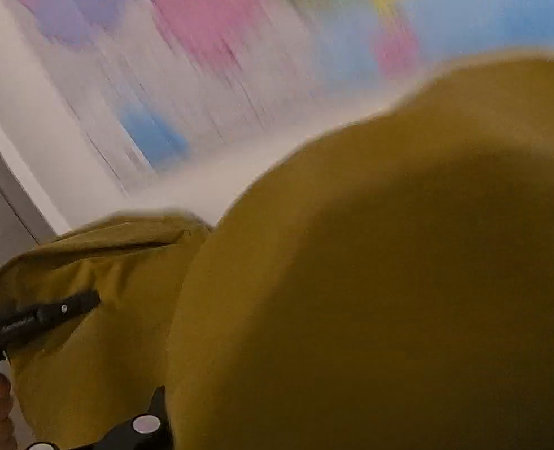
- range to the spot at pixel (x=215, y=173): 394 millimeters
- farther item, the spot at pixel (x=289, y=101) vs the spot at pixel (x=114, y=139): The spot at pixel (x=114, y=139)
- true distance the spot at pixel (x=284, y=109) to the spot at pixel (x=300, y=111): 15 millimeters
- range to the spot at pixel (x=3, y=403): 177 millimeters
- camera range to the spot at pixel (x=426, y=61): 183 millimeters
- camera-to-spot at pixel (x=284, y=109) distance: 277 millimeters
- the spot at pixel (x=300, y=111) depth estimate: 269 millimeters
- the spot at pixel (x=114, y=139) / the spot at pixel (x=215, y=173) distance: 206 millimeters
